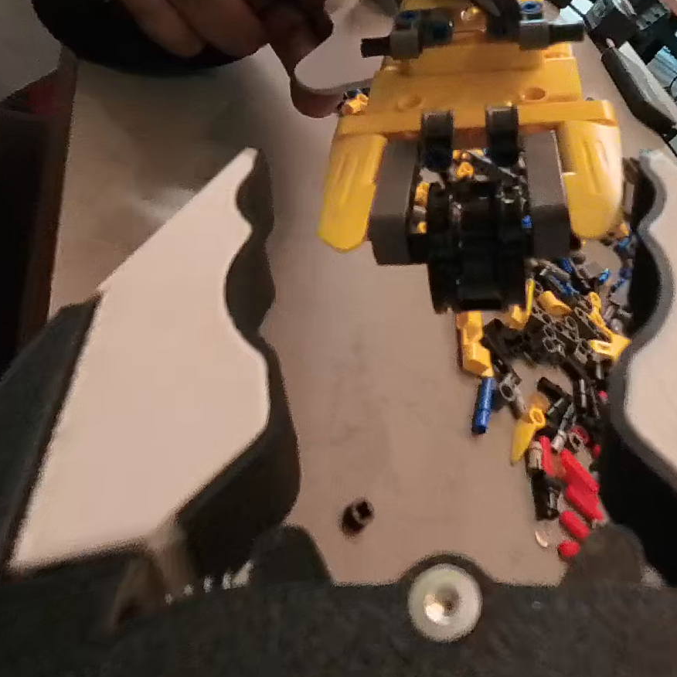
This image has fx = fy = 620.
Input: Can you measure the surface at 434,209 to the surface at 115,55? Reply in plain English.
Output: In the real scene, the surface at 434,209 and the surface at 115,55 are separated by 6.3 inches, point to point.
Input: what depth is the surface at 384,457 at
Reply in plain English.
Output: The depth at the surface at 384,457 is 7.9 inches.
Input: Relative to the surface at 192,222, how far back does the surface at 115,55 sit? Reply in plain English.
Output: Relative to the camera, the surface at 115,55 is deeper than the surface at 192,222 by 4.6 inches.
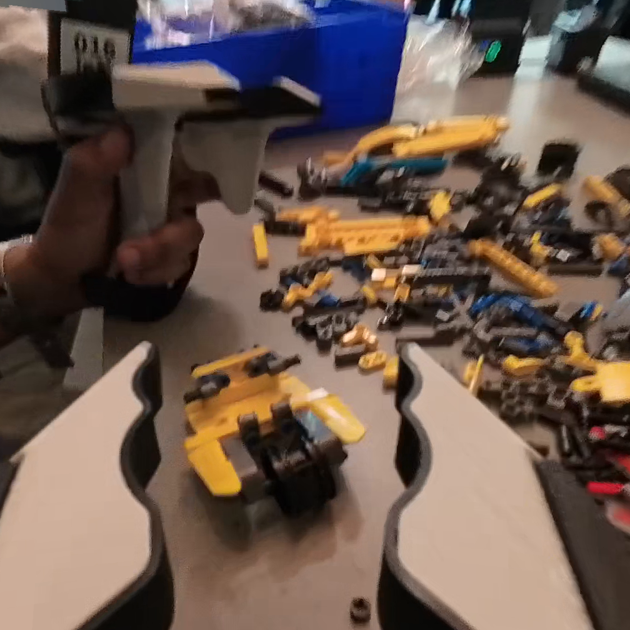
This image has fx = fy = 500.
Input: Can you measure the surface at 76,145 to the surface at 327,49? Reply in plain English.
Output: In the real scene, the surface at 76,145 and the surface at 327,49 are separated by 14.4 inches, point to point.
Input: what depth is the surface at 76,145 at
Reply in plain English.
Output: The depth at the surface at 76,145 is 9.9 inches.
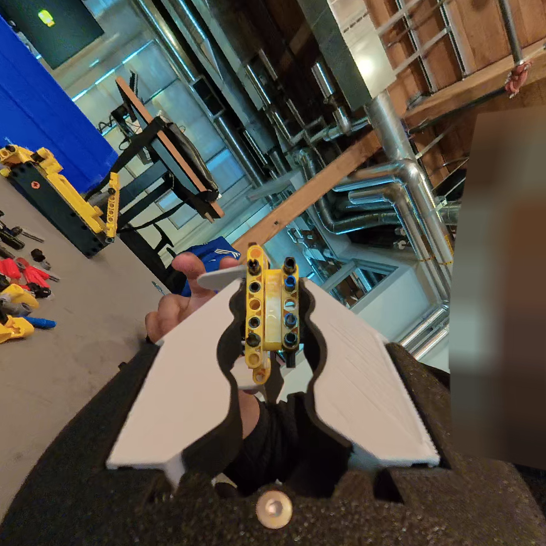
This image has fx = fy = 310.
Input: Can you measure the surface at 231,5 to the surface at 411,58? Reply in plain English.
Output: In the real scene, the surface at 231,5 and the surface at 411,58 are separated by 113.5 inches, point to point.
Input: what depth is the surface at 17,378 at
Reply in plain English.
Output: The depth at the surface at 17,378 is 5.6 inches.
